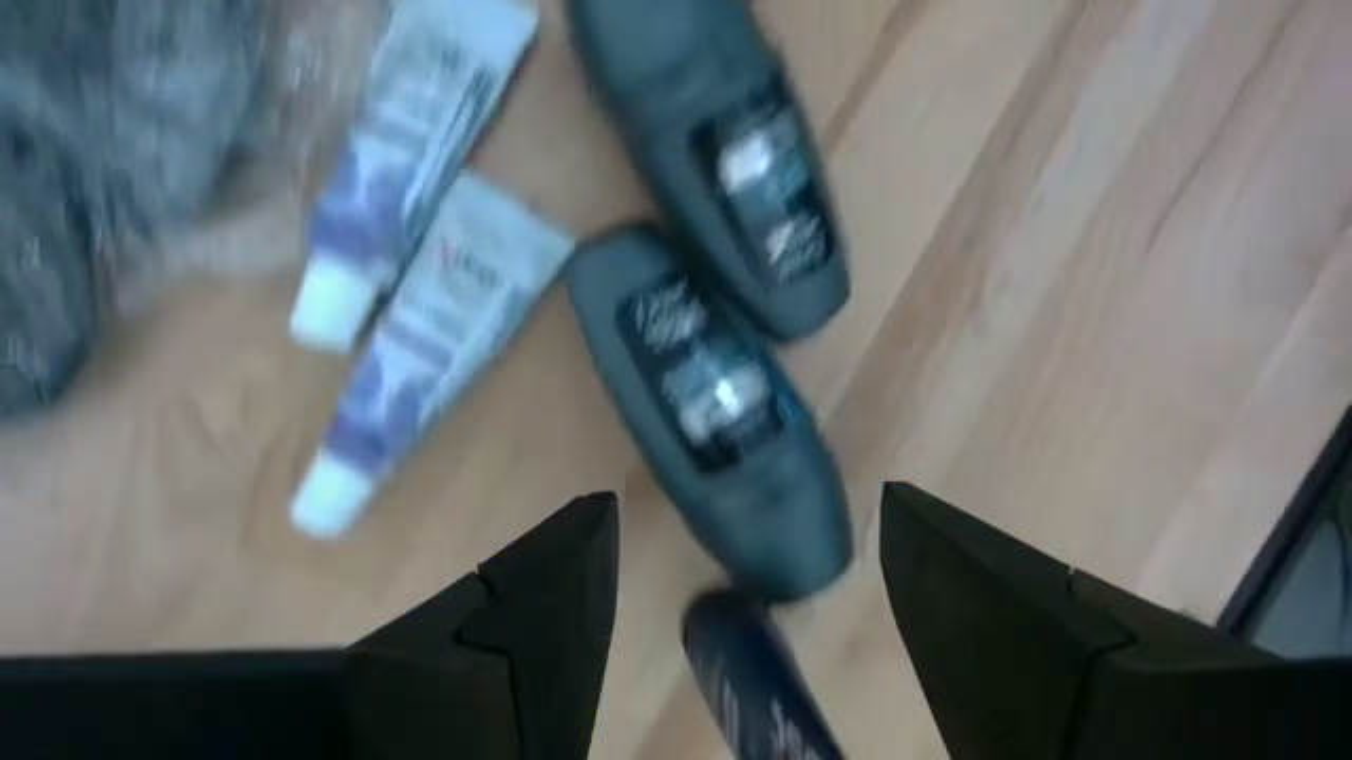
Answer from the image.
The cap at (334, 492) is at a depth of 7 in.
